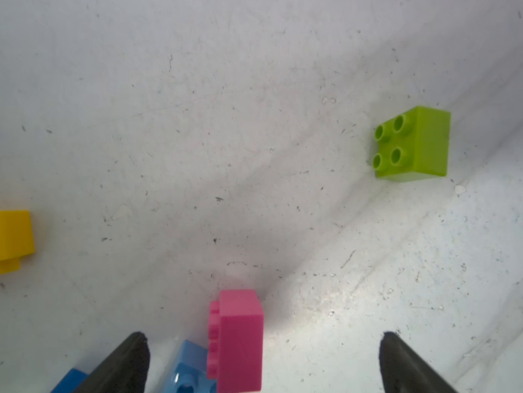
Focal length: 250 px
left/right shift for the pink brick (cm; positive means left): +1.1
